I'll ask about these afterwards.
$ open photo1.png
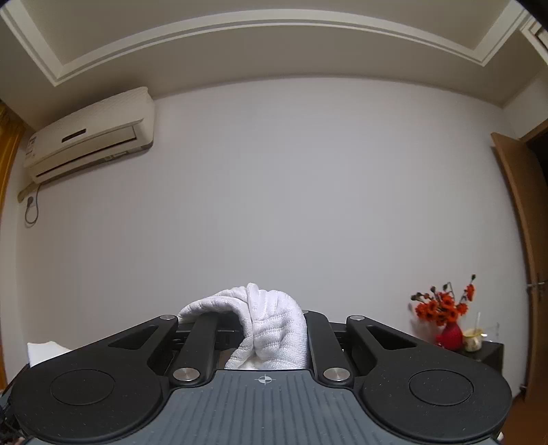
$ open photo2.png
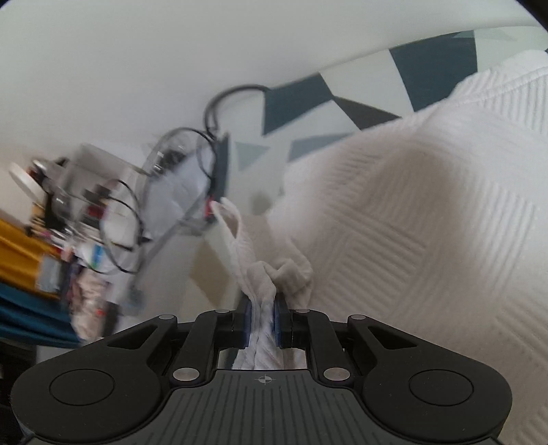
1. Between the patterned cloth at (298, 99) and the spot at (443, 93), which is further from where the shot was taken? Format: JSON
{"result": "patterned cloth at (298, 99)"}
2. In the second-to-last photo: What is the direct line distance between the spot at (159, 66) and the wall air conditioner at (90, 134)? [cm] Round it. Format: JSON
{"result_cm": 45}
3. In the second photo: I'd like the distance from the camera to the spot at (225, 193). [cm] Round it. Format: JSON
{"result_cm": 31}
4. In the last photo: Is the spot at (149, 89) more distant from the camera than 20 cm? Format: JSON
{"result": true}
